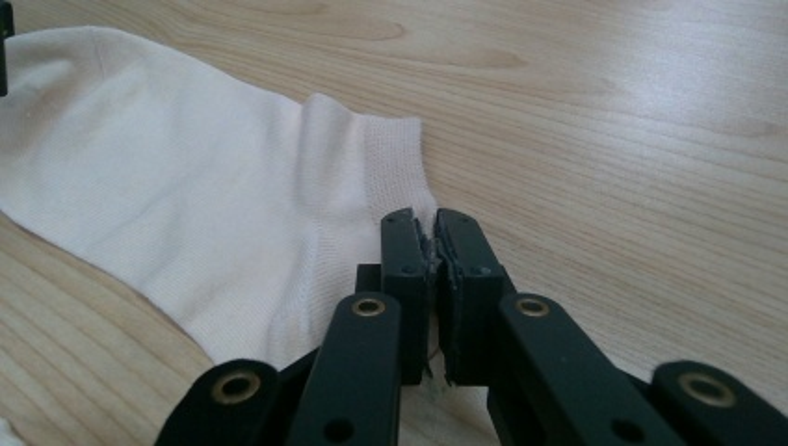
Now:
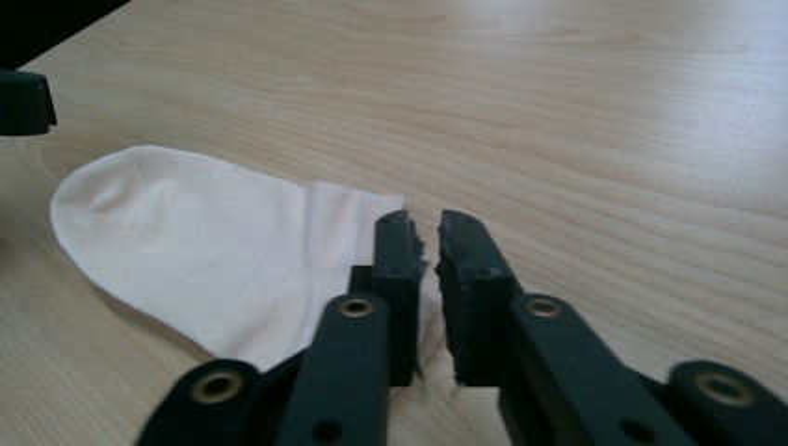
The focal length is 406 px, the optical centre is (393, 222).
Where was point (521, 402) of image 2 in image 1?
on the gripper
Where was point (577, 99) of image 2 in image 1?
[512, 207]
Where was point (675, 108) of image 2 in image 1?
[671, 247]
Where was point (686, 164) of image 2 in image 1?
hidden
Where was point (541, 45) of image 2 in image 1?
[463, 84]
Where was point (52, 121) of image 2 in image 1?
moved
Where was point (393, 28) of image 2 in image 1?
[239, 23]
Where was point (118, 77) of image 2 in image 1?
out of view
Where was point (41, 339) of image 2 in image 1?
out of view
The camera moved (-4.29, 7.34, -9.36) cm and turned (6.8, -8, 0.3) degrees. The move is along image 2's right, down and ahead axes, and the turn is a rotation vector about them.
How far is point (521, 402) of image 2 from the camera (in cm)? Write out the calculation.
Same point in image 1: it moves with the camera, so can't triangulate
Estimated depth ≈ 6.6 cm
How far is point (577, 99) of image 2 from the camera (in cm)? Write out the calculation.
Same point in image 1: (512, 207)
Lens distortion: small
Without the rotation = (512, 207) rotated by (-6.8, 8, -0.3) degrees = (577, 255)
Disparity in y = 255 − 99 = 156 px
Pixels from centre = 255 − 222 = 33 px
Depth = (focal length × move down − pixels from centre × move ahead) ÷ disparity = (406 × 7.34 − 33 × (-9.36)) ÷ 156 = (2980.04 − (-308.88)) ÷ 156 = 3288.92 ÷ 156 = 21.1 cm
